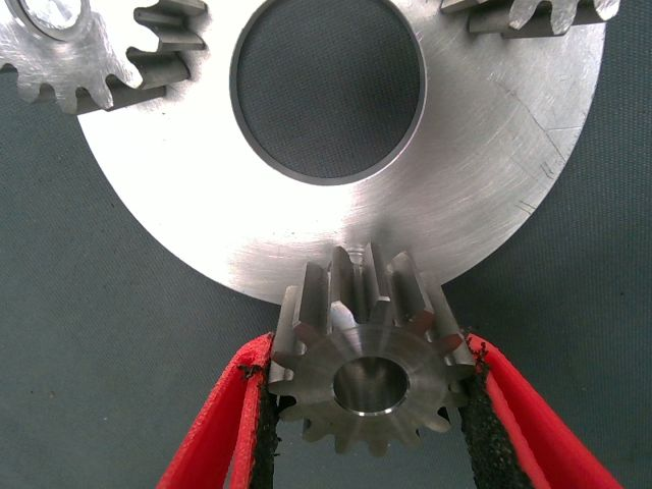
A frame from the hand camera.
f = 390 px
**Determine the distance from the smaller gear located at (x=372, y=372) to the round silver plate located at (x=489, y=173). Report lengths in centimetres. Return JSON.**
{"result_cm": 6.3}

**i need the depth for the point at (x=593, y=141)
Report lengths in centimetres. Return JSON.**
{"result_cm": 11.2}

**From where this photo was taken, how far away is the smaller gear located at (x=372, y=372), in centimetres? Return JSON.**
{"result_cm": 8.3}

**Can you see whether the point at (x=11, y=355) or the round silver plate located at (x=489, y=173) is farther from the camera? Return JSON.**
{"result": "point at (x=11, y=355)"}

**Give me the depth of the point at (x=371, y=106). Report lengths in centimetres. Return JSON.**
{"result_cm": 10.6}

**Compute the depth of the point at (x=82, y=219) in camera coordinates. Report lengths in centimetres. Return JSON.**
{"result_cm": 12.5}

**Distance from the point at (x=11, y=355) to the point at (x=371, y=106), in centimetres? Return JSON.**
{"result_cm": 16.4}

